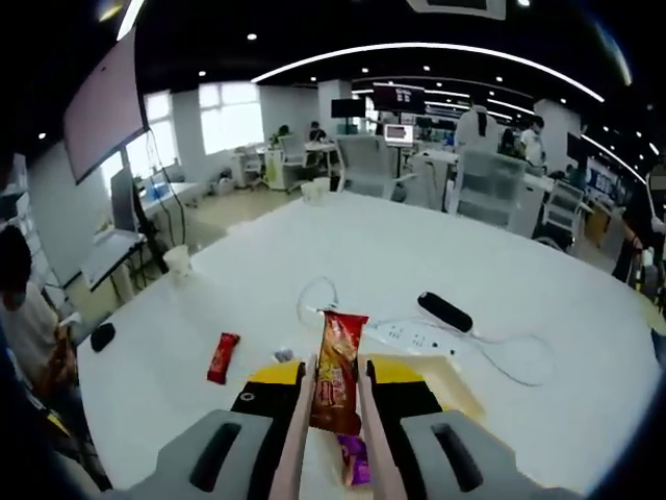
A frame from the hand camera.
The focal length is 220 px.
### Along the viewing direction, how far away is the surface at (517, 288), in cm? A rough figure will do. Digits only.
40

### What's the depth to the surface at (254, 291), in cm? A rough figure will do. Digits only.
45

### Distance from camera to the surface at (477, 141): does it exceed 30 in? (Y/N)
Y

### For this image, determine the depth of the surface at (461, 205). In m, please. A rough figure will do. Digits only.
1.28

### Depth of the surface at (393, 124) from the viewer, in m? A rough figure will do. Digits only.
2.24

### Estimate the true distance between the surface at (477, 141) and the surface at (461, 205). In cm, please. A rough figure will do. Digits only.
74

